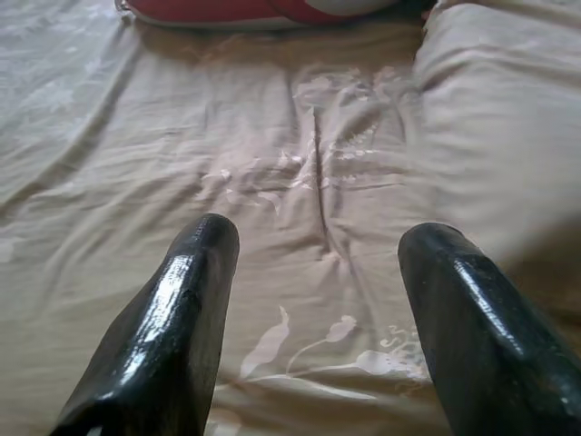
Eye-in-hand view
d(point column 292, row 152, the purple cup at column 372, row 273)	Purple cup not visible.
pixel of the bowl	No bowl visible.
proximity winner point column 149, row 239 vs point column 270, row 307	Point column 270, row 307.
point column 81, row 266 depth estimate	36.1 cm.
